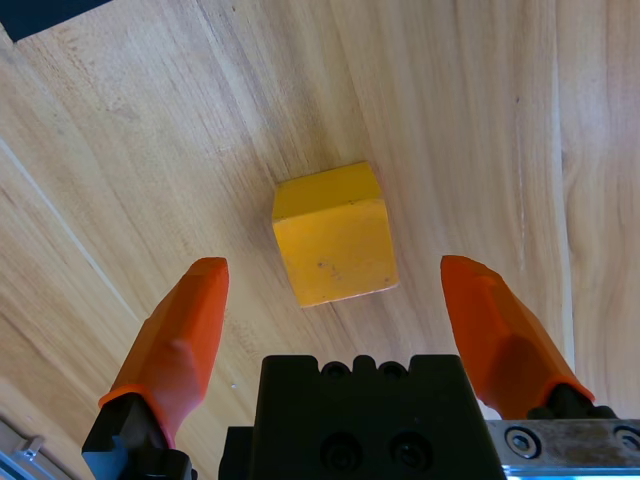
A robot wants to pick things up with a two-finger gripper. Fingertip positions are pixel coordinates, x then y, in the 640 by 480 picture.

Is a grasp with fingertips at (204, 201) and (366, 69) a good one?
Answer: No

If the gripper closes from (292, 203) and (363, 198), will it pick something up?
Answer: No

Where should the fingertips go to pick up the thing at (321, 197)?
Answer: [[261, 237], [405, 204]]

